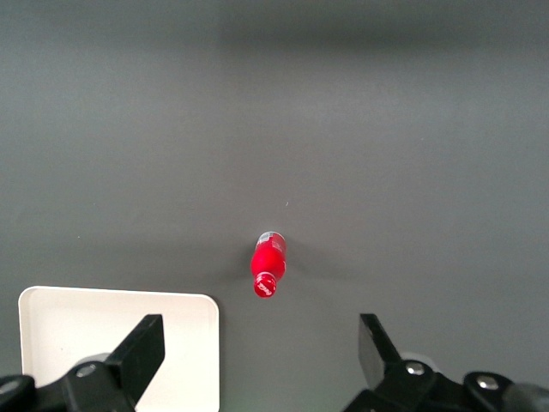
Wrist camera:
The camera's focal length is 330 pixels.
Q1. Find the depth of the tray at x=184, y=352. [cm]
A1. 63.6 cm

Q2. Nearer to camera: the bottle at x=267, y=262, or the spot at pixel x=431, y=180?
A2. The bottle at x=267, y=262

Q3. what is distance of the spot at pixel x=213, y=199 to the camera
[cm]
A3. 58.7 cm

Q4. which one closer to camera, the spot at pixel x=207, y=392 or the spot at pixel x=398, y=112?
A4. The spot at pixel x=398, y=112

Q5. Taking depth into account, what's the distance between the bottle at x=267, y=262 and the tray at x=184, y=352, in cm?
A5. 31.6 cm

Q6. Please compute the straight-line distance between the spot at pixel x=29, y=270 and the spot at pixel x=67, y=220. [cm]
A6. 12.8 cm

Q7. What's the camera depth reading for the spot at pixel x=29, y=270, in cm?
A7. 61.6 cm

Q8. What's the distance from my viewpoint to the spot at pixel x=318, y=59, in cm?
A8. 54.4 cm

